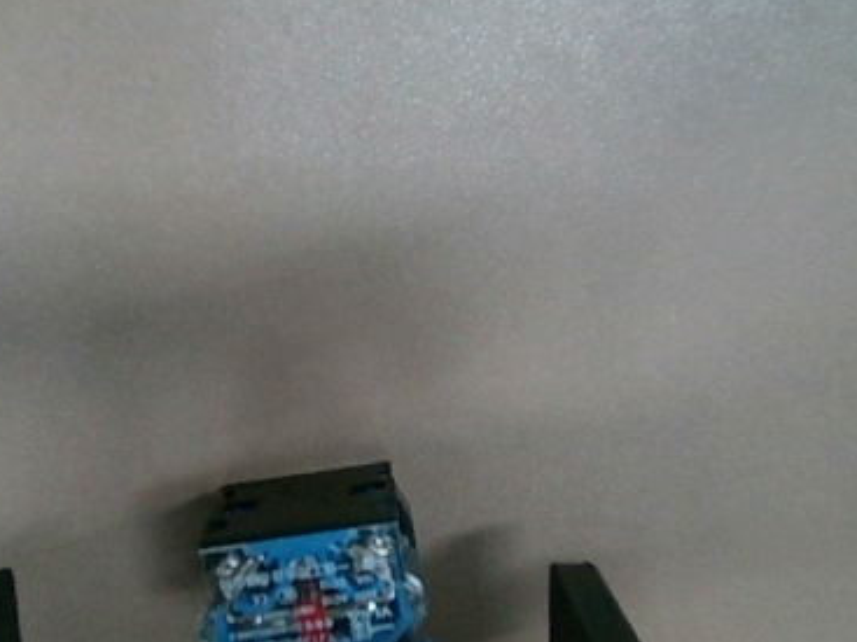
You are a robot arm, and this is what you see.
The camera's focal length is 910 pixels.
How far do the arm's fingertips sit from the button @ (304,615)?
0.018 m
